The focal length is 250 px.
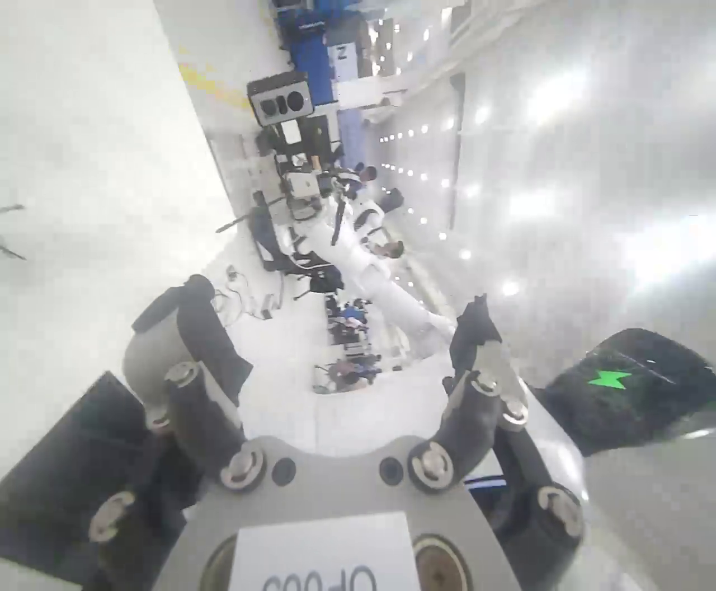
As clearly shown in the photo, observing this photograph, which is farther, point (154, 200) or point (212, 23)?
point (212, 23)

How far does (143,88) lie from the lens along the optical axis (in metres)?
0.446

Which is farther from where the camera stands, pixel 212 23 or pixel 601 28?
pixel 601 28

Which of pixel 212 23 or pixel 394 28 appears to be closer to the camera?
pixel 212 23

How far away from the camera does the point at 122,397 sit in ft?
2.126

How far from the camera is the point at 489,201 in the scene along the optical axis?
457.9cm

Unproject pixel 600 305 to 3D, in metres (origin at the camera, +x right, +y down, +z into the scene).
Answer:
(3.210, 0.155, 3.127)

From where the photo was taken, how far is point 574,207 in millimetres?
3279

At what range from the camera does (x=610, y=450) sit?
458mm

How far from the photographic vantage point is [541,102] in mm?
3502

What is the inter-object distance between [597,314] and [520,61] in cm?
380.0

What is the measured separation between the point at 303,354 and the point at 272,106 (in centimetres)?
363.6

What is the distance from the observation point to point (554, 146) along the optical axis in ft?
11.214

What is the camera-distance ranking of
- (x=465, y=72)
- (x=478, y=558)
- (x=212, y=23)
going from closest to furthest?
(x=478, y=558) → (x=212, y=23) → (x=465, y=72)

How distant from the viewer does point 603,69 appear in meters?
2.814

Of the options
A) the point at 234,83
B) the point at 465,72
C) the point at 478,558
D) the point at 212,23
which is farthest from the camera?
the point at 465,72

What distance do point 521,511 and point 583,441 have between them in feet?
1.932

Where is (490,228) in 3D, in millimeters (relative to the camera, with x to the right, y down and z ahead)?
(2705, -1202, 4625)

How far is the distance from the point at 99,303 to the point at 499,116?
18.519ft

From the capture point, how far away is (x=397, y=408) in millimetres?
473

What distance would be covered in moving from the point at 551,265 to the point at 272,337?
4.026 metres

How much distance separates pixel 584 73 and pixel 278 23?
477.1cm

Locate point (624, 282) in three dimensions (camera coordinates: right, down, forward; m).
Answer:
(3.239, -0.129, 2.884)
